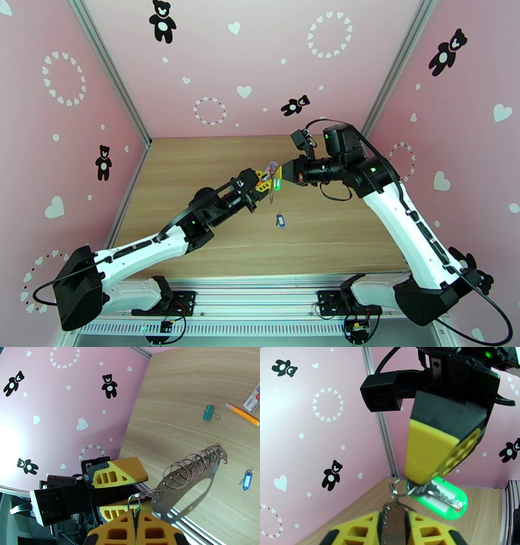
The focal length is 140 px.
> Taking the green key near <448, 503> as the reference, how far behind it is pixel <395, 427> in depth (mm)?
about 733mm
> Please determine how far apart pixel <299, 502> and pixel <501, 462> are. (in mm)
about 944mm
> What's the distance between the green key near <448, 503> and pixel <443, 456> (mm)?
about 33mm
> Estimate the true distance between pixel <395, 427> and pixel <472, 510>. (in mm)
about 616mm
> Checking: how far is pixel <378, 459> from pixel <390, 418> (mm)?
about 260mm
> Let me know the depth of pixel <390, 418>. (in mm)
about 809mm
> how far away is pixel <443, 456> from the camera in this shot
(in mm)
about 77mm
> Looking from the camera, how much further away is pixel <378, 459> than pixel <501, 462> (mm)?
about 361mm
